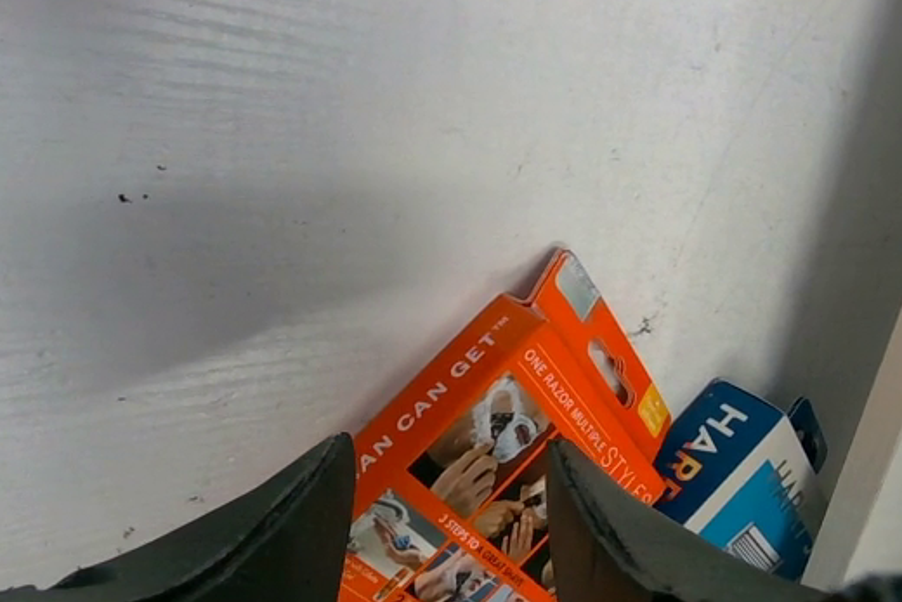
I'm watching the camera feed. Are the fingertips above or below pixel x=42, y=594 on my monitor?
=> above
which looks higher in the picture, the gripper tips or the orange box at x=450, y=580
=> the gripper tips
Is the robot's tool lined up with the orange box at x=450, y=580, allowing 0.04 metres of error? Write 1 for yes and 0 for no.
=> 0
